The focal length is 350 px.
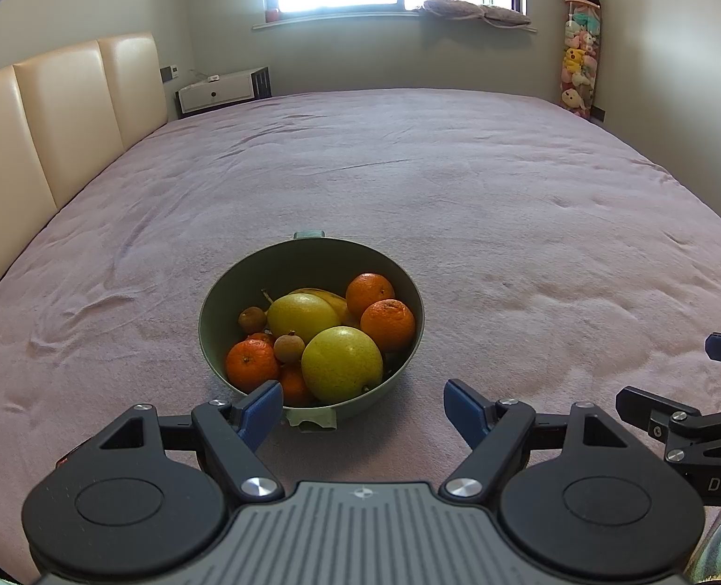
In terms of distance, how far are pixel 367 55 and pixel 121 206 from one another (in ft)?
6.140

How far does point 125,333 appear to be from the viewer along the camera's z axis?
37.4 centimetres

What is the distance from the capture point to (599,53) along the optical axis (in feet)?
5.086

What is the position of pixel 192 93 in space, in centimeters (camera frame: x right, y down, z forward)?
(-95.6, -114.8, 158.9)

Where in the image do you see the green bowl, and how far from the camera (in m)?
[310, 271], 0.372 m

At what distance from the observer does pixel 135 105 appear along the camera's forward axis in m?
1.101

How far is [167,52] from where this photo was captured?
1416 millimetres

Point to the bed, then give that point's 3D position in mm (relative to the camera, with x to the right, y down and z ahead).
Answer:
(454, 187), at (169, -190, 597)

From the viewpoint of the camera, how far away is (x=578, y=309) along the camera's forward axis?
0.360 metres

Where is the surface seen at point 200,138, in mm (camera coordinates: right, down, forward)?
(-552, -536, 1031)

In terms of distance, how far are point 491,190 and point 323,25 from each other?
193.4 cm

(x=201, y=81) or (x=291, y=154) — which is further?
(x=201, y=81)

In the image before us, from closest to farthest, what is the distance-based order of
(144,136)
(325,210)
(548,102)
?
1. (325,210)
2. (144,136)
3. (548,102)

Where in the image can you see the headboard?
(71, 130)

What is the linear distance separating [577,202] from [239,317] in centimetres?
61.0

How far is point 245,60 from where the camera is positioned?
1.811 meters

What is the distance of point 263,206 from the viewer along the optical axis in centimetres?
59.1

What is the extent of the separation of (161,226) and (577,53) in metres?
2.578

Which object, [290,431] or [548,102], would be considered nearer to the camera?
[290,431]

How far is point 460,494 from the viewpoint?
59 mm
